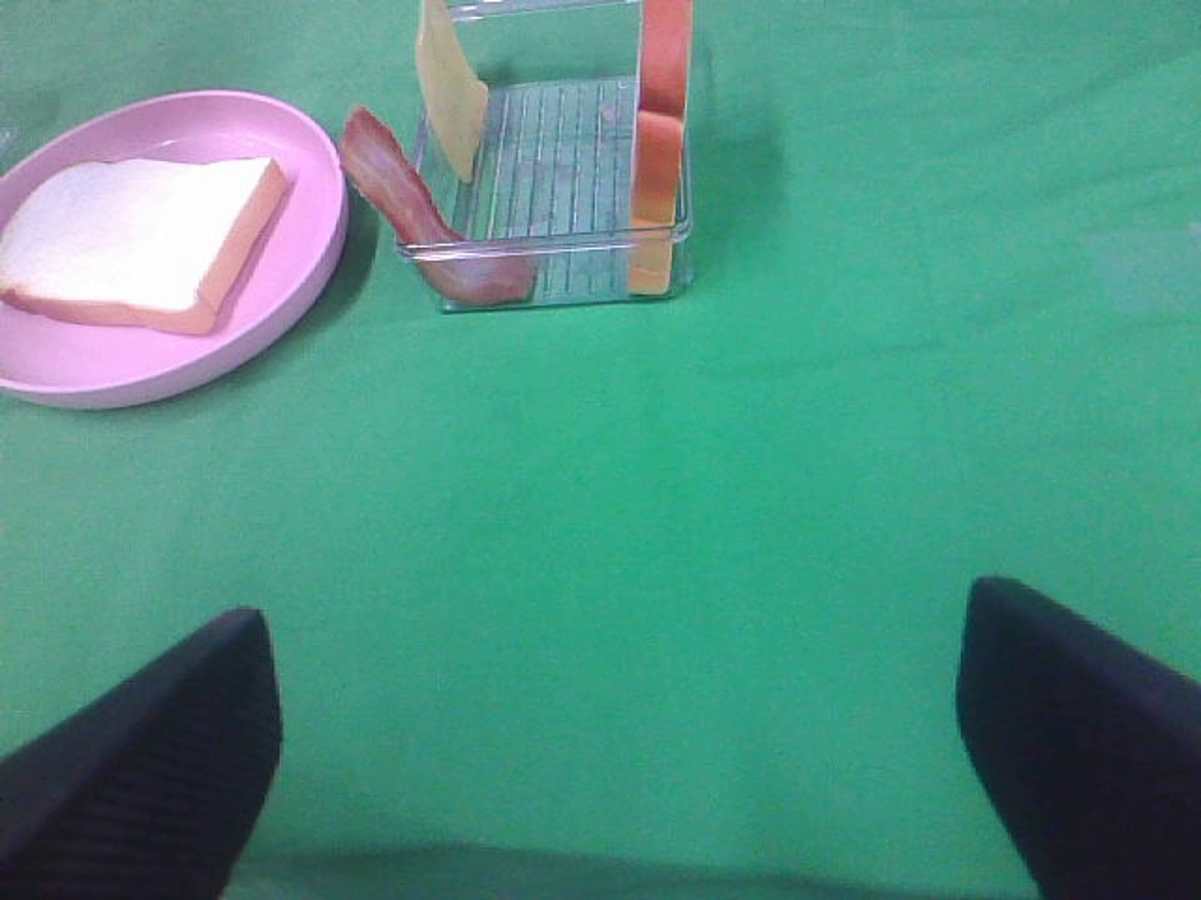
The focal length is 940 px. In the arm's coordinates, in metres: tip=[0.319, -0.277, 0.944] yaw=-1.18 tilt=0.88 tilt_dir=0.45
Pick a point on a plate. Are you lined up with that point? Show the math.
Plate: pixel (57, 364)
Spot straight below the gripper: (626, 835)
Gap right in the image: about -0.264 m
Gap up in the image: about 0.208 m
Image right, in the arm's axes = (cos(yaw), sin(yaw)) = (cos(-1.18), sin(-1.18)) = (0.381, -0.925)
Image up, in the arm's axes = (-sin(yaw), cos(yaw)) = (0.925, 0.381)
Move = gap right * image right + gap up * image up = -0.264 * (0.381, -0.925) + 0.208 * (0.925, 0.381) = (0.092, 0.323) m
Goal = tip + move = (0.319, -0.277) + (0.092, 0.323) = (0.411, 0.046) m
Length of the move = sqrt(0.092^2 + 0.323^2) = 0.336 m
Lined up (within 0.02 m)? 0.336 >= 0.02, so no
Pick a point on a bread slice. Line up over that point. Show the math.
Bread slice: pixel (132, 242)
Spot straight below the gripper: (626, 835)
Gap right in the image: about -0.229 m
Gap up in the image: about 0.259 m
Image right, in the arm's axes = (cos(yaw), sin(yaw)) = (cos(-1.18), sin(-1.18)) = (0.381, -0.925)
Image up, in the arm's axes = (-sin(yaw), cos(yaw)) = (0.925, 0.381)
Move = gap right * image right + gap up * image up = -0.229 * (0.381, -0.925) + 0.259 * (0.925, 0.381) = (0.152, 0.311) m
Goal = tip + move = (0.319, -0.277) + (0.152, 0.311) = (0.471, 0.034) m
Length of the move = sqrt(0.152^2 + 0.311^2) = 0.346 m
Lined up before the move (within 0.02 m)? 0.346 >= 0.02, so no
